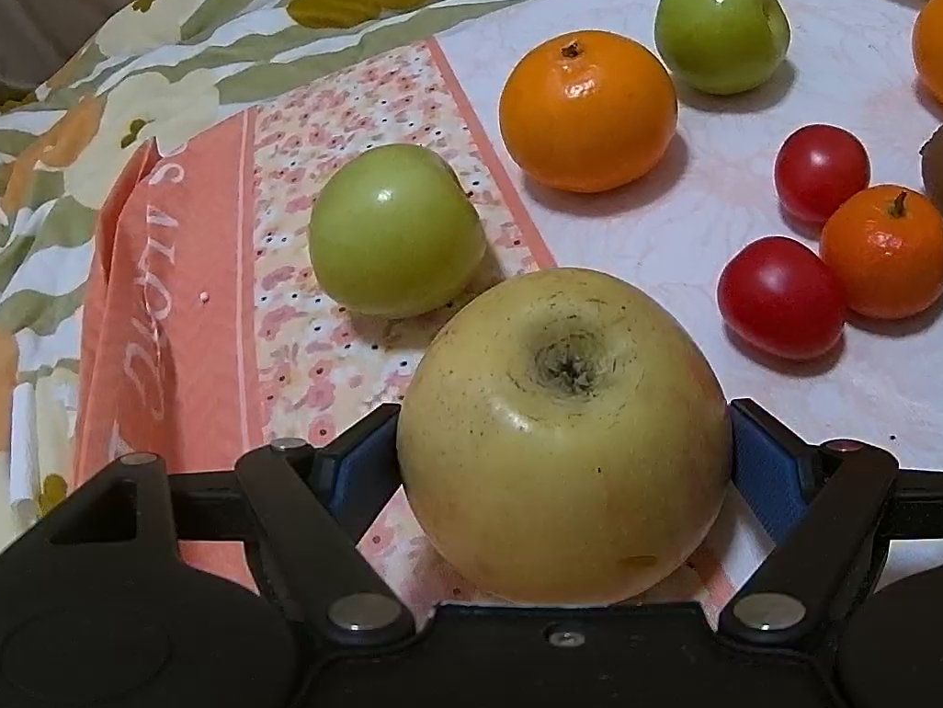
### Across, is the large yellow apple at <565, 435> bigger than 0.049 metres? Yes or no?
yes

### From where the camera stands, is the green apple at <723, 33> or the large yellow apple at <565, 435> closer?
the large yellow apple

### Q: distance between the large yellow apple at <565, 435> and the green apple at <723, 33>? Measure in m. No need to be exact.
roughly 0.18 metres

